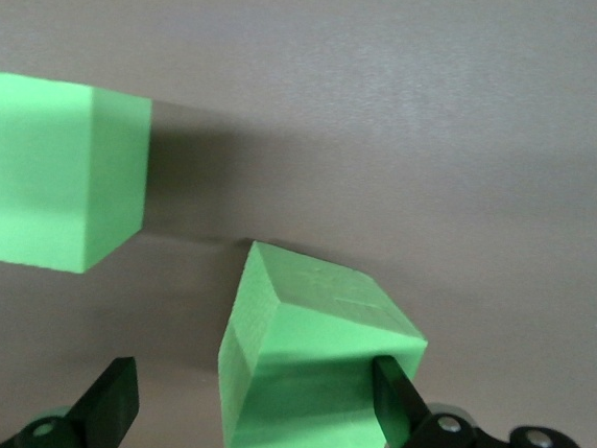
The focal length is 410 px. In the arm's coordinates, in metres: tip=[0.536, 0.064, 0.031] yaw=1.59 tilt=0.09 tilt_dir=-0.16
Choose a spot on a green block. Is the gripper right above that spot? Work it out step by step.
Green block: at (47, 156)
Going straight down, the gripper lands at: (256, 361)
Offset right in the picture ≈ -0.061 m
Offset up in the picture ≈ 0.085 m
Picture right, in the arm's axes = (cos(yaw), sin(yaw)) = (cos(1.59), sin(1.59)) = (-0.019, 1.000)
Picture up, in the arm's axes = (-sin(yaw), cos(yaw)) = (-1.000, -0.019)
Move = offset right × picture right + offset up × picture up = -0.061 × (-0.019, 1.000) + 0.085 × (-1.000, -0.019) = (-0.084, -0.063) m
Goal = tip + move = (0.536, 0.064) + (-0.084, -0.063) = (0.452, 0.001) m
Length of the move = √((-0.084)² + (-0.063)²) = 0.105 m
Lined up (within 0.02 m)? 0.105 ≥ 0.02, so no
